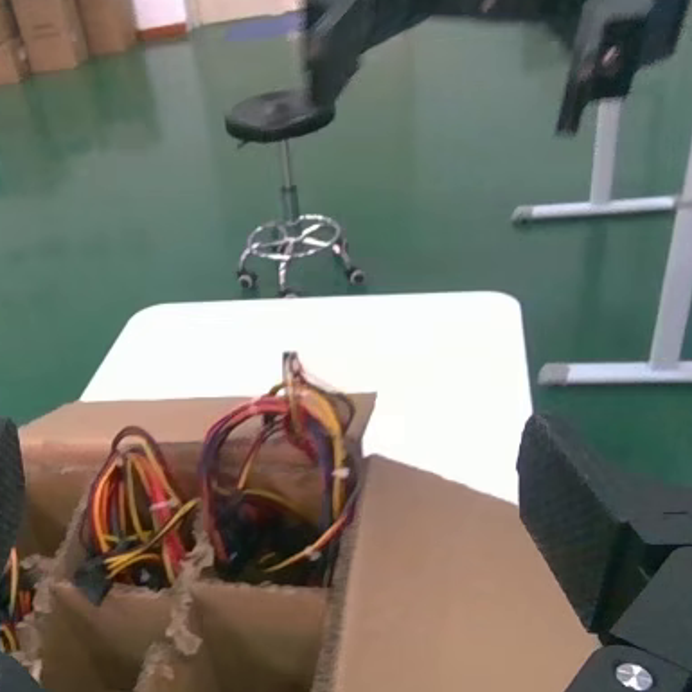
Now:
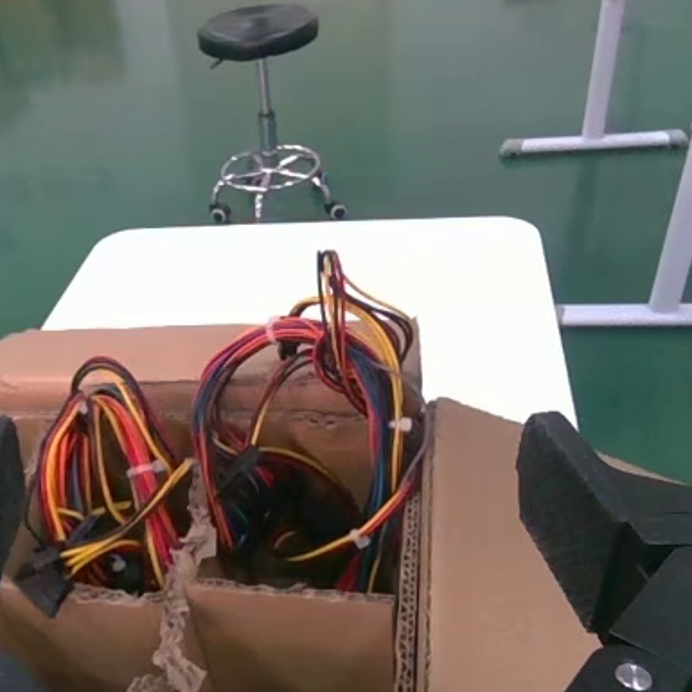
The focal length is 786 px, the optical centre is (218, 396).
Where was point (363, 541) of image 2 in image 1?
[316, 555]
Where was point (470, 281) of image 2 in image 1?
[454, 350]
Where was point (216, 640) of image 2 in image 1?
[211, 624]
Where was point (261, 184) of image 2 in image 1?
[285, 252]
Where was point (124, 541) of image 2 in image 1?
[147, 555]
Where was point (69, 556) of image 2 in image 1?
[108, 562]
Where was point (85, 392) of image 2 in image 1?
[121, 451]
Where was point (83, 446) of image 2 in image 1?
[119, 489]
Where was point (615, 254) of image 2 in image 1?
[622, 313]
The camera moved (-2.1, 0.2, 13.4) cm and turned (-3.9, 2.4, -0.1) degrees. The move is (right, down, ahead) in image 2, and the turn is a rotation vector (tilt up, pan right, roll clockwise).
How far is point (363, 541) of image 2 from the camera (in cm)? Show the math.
In image 1: (316, 555)
Lens distortion: small
Corrected for the turn = (316, 555) rotated by (3.9, -2.4, 0.1) degrees = (282, 500)
Parallax in x = 282 − 363 = -81 px
Pixels from centre = 282 − 218 = 64 px
Depth = (focal length × move right − pixels from centre × move ahead) ÷ parallax = (786 × (-2.1) − 64 × 13.4) ÷ (-81) = (-1650.6 − 857.6) ÷ (-81) = -2508.2 ÷ (-81) = 31.0 cm
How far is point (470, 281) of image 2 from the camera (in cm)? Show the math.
In image 1: (454, 350)
Lens distortion: small
Corrected for the turn = (454, 350) rotated by (3.9, -2.4, 0.1) degrees = (420, 297)
Parallax in x = 420 − 470 = -50 px
Pixels from centre = 420 − 218 = 202 px
Depth = (focal length × move right − pixels from centre × move ahead) ÷ parallax = (786 × (-2.1) − 202 × 13.4) ÷ (-50) = (-1650.6 − 2706.8) ÷ (-50) = -4357.4 ÷ (-50) = 87.1 cm
